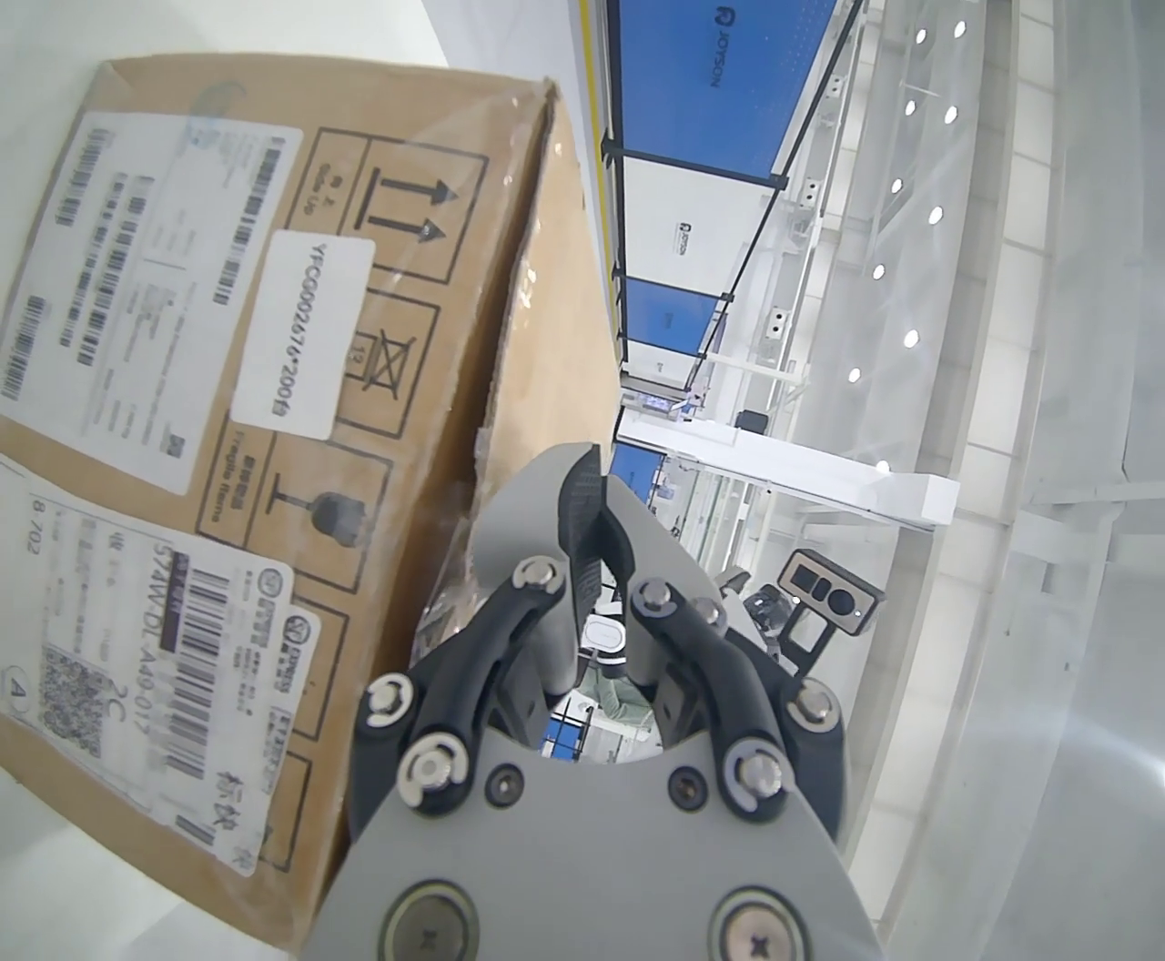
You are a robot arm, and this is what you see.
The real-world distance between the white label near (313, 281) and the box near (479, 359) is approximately 1.7 inches.
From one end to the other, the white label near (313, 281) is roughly 1.9 inches.
